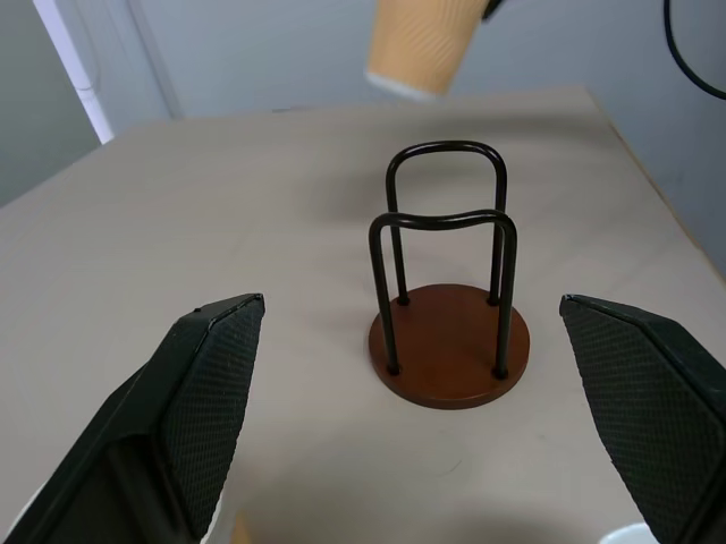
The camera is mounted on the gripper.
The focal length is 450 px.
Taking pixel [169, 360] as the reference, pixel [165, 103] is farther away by 81.5 cm.
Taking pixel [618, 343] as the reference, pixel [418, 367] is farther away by 17.8 cm.
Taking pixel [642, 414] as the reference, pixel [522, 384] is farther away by 17.2 cm.
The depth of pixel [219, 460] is 7.6 cm.
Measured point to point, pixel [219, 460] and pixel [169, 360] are 2.1 cm apart.
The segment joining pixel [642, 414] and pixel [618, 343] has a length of 1.3 cm.
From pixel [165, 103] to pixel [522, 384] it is 89.3 cm.
